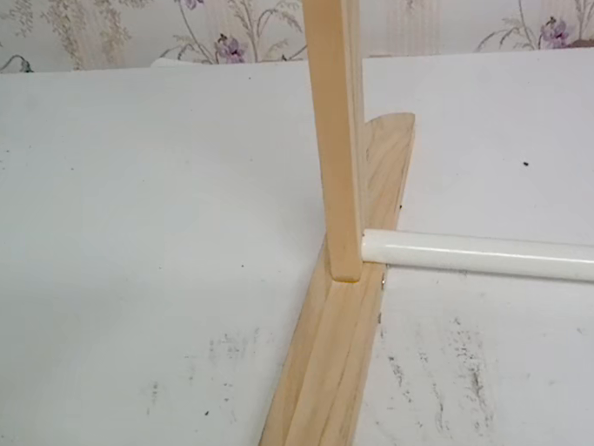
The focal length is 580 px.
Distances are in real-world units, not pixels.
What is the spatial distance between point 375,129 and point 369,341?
13.8 cm

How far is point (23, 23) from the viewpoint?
47.4 cm

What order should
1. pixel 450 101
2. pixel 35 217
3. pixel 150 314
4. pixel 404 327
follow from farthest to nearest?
pixel 450 101, pixel 35 217, pixel 150 314, pixel 404 327

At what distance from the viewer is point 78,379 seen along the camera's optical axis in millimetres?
244

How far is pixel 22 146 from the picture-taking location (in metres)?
0.38

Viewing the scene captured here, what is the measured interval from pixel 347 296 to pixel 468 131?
0.488 ft

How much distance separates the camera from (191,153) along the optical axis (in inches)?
13.90

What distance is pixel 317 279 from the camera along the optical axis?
248 mm

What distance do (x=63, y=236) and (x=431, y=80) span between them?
0.23m

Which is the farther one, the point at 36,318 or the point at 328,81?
the point at 36,318

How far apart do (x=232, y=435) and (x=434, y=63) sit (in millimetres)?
280

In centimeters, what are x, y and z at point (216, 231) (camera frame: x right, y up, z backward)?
(-3.7, -0.6, -30.0)

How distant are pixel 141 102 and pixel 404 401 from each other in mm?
270

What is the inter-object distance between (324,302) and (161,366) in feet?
0.23

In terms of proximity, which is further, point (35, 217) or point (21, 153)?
point (21, 153)

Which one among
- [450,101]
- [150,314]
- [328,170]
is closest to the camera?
[328,170]

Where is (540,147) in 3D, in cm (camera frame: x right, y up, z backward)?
(13.7, 3.9, -31.8)

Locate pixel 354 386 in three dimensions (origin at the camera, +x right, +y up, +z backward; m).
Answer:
(0.022, -0.056, -0.207)

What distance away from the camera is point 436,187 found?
304 mm

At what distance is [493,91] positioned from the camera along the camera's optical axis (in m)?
0.37

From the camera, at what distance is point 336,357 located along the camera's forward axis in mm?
217

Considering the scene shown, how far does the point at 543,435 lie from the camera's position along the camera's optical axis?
0.19 m

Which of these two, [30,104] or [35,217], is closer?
[35,217]
